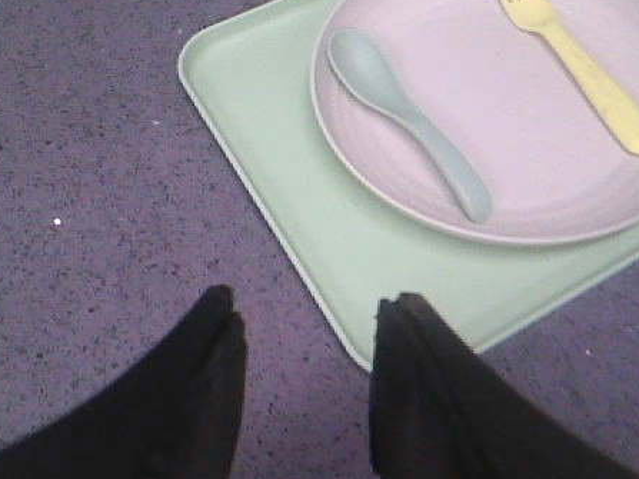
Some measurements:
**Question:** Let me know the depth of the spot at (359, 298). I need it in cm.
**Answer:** 35.8

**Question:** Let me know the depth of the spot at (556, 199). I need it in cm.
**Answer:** 37.9

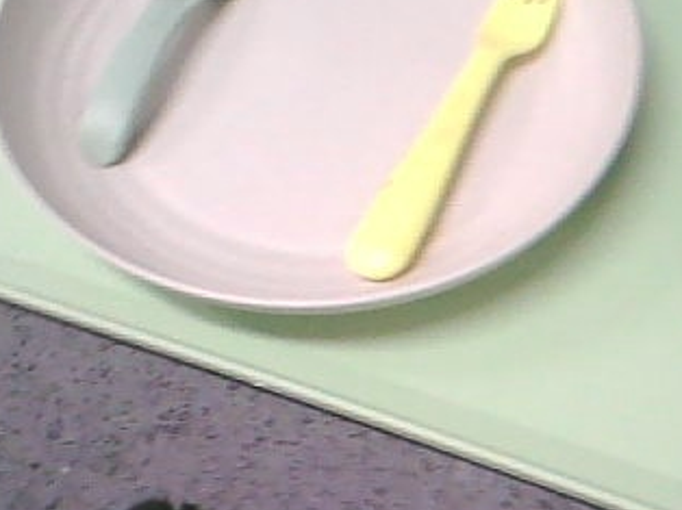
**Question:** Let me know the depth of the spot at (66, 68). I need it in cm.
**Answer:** 40.1

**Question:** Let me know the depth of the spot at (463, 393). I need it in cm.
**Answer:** 33.0

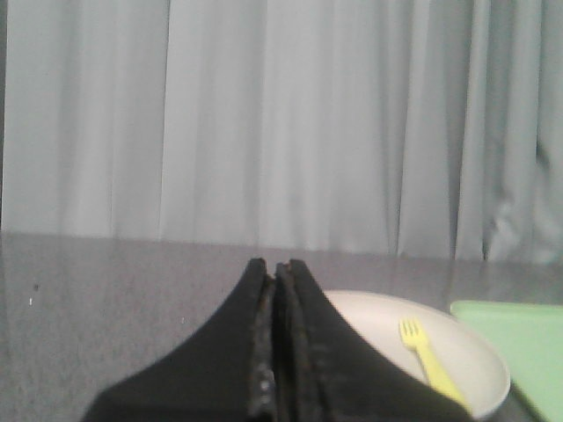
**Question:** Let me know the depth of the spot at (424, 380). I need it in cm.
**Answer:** 38.9

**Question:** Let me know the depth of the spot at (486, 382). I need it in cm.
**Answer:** 37.1

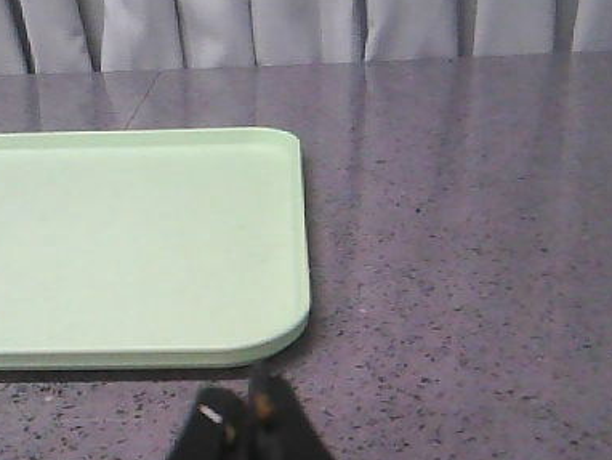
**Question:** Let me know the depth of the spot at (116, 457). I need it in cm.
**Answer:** 24.8

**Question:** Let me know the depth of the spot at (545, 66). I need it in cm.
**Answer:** 71.1

